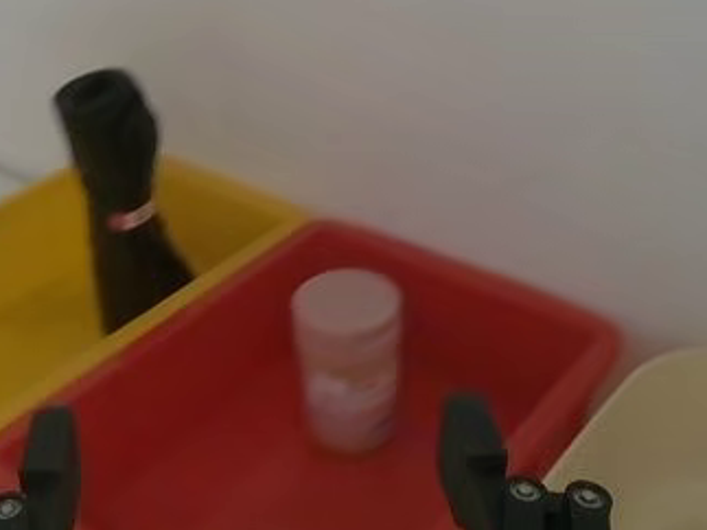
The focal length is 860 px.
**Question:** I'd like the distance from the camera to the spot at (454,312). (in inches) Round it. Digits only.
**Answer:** 18

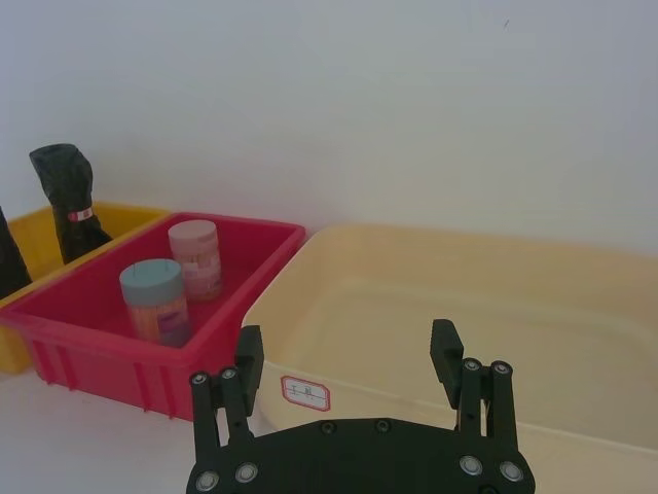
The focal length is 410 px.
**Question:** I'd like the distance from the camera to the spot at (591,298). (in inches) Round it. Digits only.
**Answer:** 15

